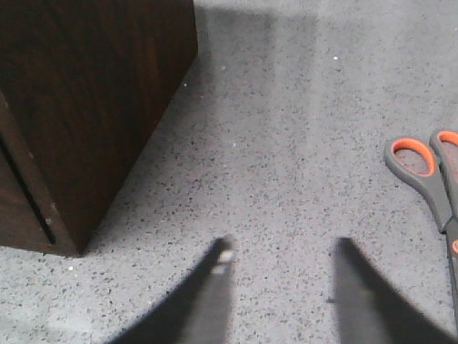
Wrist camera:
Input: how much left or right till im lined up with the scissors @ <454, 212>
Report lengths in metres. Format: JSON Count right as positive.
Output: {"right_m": 0.122}
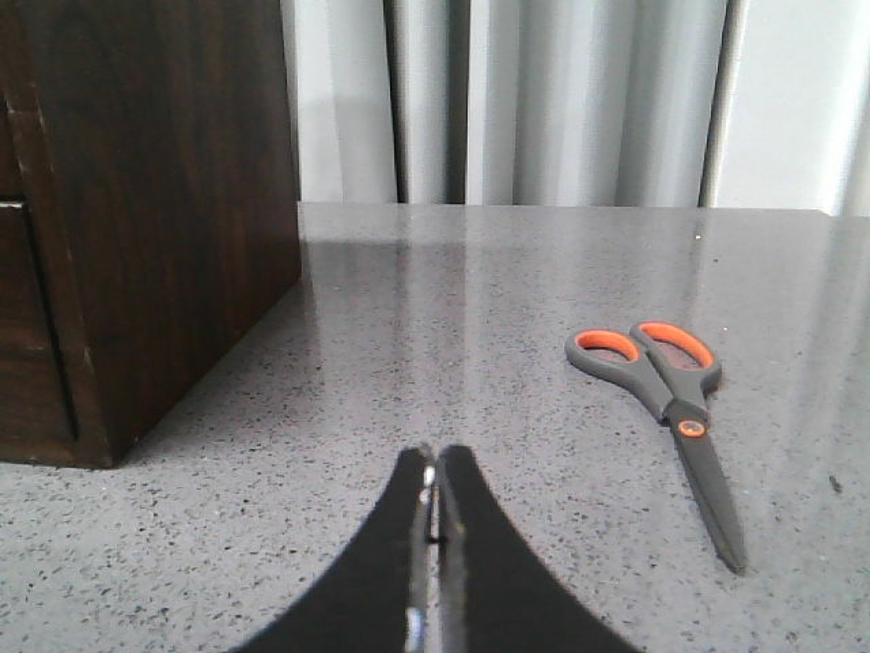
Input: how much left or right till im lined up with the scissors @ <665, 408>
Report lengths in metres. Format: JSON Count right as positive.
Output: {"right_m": 0.108}
